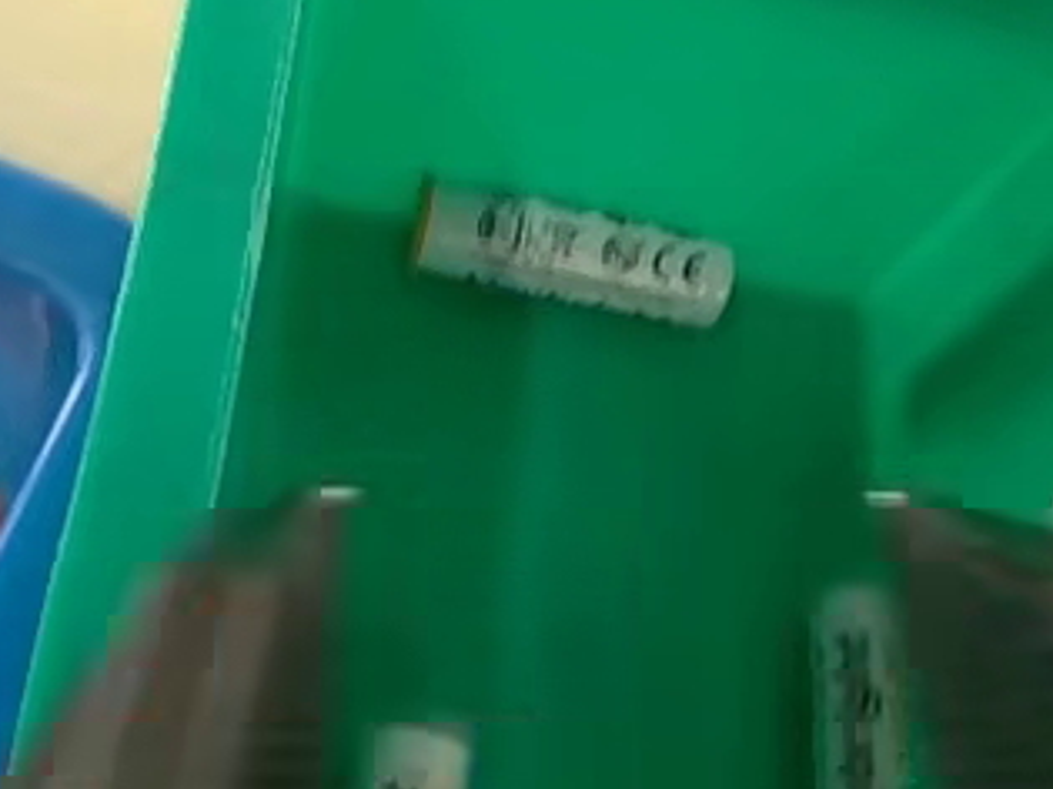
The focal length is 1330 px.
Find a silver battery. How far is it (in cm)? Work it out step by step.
Position in the image: (506, 239)
Edge pixels: (423, 224), (731, 285)
Apparent size = √((731 - 423)² + (285 - 224)²) = 314 px
Real size ≈ 5.2 cm
Depth = focal length × real size / apparent size = 1330 × 5.2 / 314 = 22.0 cm
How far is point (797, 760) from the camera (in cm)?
19.4
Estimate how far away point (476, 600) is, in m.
0.195
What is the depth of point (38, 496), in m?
0.138
